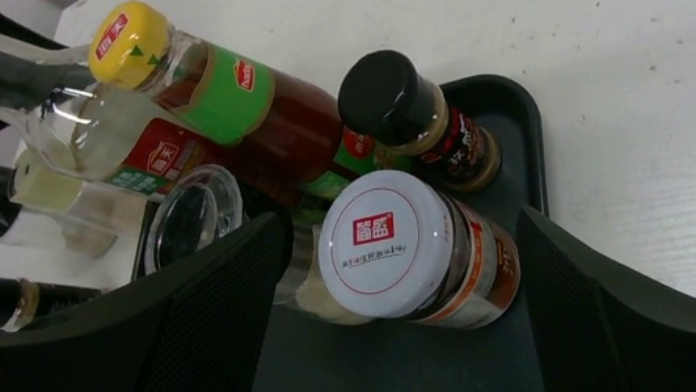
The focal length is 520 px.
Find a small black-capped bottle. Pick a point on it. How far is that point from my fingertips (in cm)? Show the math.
Where the fingertips would meet: pixel (397, 221), depth ≈ 14.9 cm
Small black-capped bottle: pixel (388, 102), depth ≈ 22.3 cm
Forward = object depth − fingertip depth = 22.3 − 14.9 = 7.4 cm
Right of the fingertips ≈ -0.6 cm
Down from the fingertips ≈ -4.1 cm
Total distance = √(forward² + right² + down²) = √(7.4² + (-0.6)² + (-4.1)²) = 8.5 cm
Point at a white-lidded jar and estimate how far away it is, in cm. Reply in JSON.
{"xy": [408, 253], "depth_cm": 20.4}
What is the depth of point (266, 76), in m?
0.23
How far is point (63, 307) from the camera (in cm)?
41.7
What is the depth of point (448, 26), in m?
0.36
